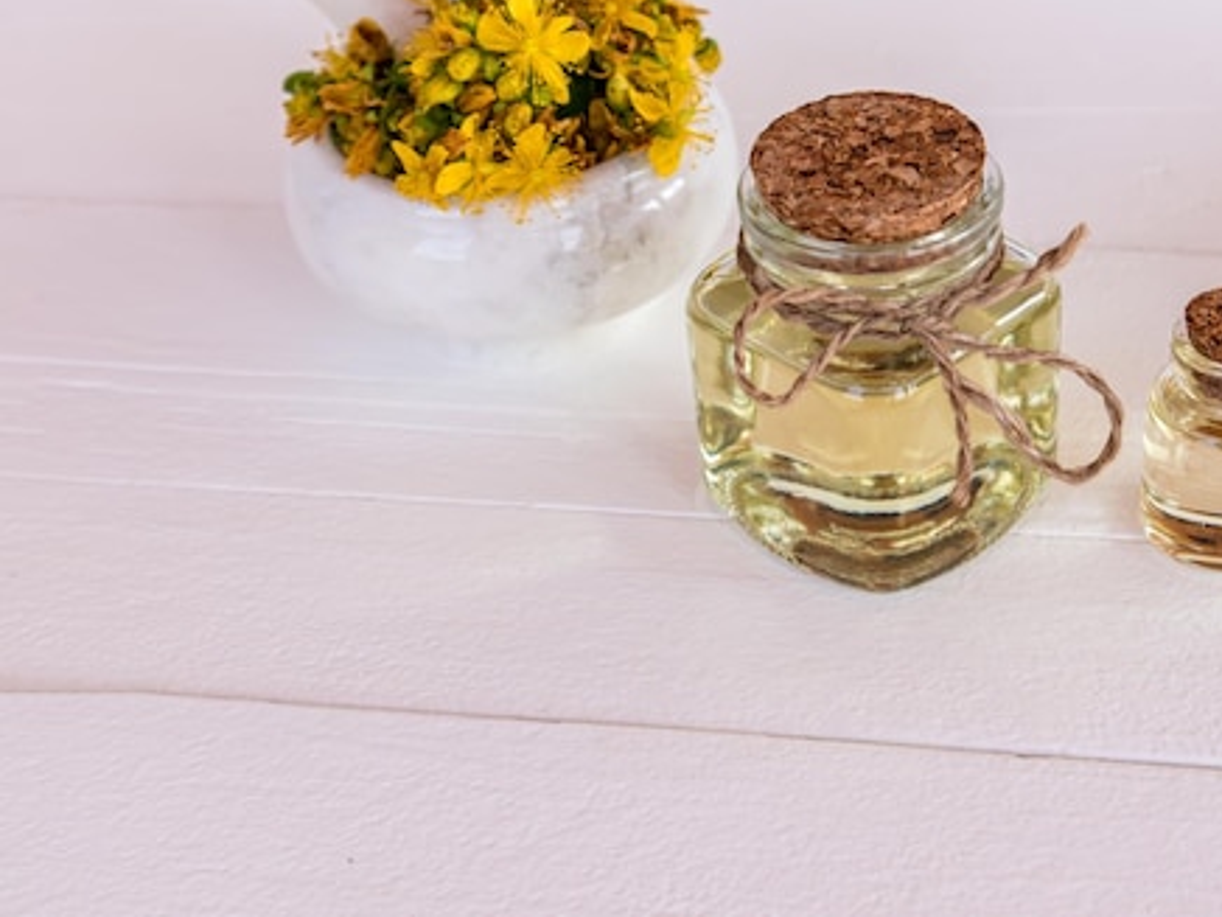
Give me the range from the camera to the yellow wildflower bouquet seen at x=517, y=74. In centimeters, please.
~61.8 centimeters
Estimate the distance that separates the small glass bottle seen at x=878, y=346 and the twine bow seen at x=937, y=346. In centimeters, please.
~1.6 centimeters
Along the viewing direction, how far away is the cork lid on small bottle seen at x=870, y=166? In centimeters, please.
~58.2 centimeters
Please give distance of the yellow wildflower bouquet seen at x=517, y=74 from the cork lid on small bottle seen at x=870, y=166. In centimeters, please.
~8.1 centimeters
